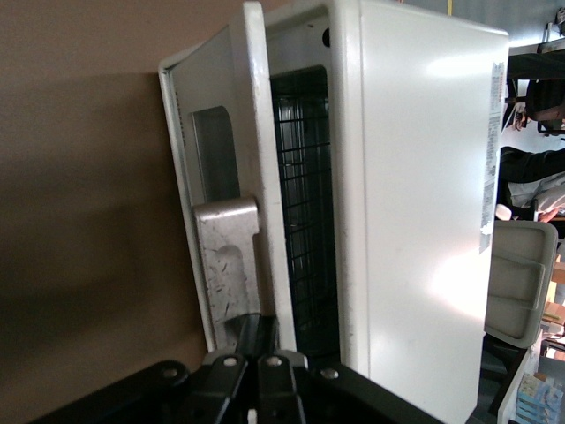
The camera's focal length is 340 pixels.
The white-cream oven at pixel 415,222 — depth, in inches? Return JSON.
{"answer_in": 7.7}
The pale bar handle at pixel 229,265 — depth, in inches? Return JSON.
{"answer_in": 5.8}
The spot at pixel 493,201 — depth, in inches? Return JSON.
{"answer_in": 11.2}
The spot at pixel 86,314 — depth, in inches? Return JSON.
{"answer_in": 10.9}
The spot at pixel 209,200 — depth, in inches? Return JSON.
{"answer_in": 10.1}
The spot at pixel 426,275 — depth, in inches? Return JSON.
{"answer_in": 8.6}
